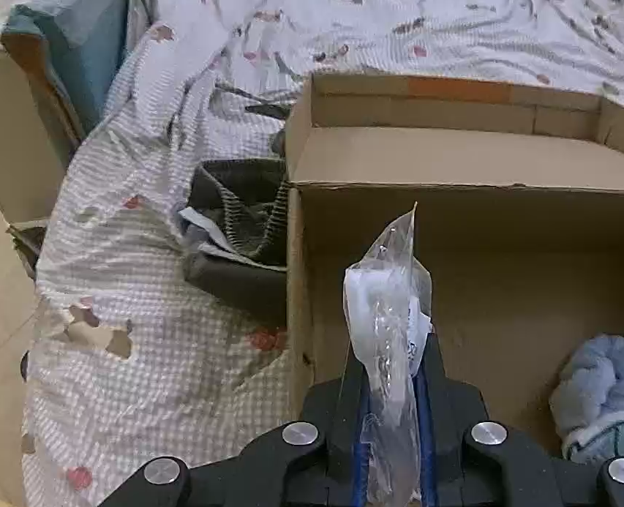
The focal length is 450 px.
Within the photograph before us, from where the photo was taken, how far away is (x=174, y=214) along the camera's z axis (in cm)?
39.6

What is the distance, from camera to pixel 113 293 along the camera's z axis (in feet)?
1.23

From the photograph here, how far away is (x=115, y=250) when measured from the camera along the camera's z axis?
0.39m

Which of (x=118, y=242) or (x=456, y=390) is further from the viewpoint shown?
(x=118, y=242)

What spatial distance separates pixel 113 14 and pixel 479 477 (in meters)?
0.66

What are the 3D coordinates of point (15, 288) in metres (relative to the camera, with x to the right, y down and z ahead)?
(-0.777, 0.100, 0.986)

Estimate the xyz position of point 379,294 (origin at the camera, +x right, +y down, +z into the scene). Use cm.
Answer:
(1.7, 1.1, 11.7)

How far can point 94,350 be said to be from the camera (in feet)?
1.12

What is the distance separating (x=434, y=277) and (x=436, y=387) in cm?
23.4

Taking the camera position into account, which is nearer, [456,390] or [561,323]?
[456,390]

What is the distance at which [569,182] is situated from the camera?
0.23m

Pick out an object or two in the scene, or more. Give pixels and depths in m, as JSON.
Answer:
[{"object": "box", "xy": [514, 242], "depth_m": 0.303}, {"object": "crinkly bag", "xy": [385, 315], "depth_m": 0.111}]

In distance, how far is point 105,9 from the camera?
0.49m

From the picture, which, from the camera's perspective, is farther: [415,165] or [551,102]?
[551,102]

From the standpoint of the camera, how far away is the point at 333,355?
308 millimetres

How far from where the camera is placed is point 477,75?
0.59 metres

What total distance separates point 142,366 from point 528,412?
0.29 meters

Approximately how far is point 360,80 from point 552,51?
0.50 m
